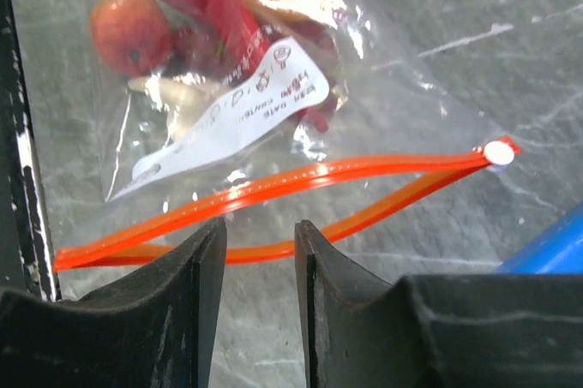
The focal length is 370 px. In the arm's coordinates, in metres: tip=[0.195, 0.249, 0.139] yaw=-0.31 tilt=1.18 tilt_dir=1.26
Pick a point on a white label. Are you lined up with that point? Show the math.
White label: at (286, 87)
Where the gripper would land if lowered straight down: (264, 260)
Offset right in the picture: about 0.012 m
Offset up in the picture: about 0.076 m
Picture right, in the arm's axes = (cos(yaw), sin(yaw)) = (cos(-0.31), sin(-0.31)) = (0.952, -0.305)
Picture up, in the arm's axes = (-sin(yaw), cos(yaw)) = (0.305, 0.952)
Move = offset right * picture right + offset up * picture up = 0.012 * (0.952, -0.305) + 0.076 * (0.305, 0.952) = (0.035, 0.069) m
New position = tip + move = (0.195, 0.249) + (0.035, 0.069) = (0.230, 0.318) m
Length of the move = sqrt(0.035^2 + 0.069^2) = 0.077 m
Lined up (within 0.02 m)? 0.077 >= 0.02, so no
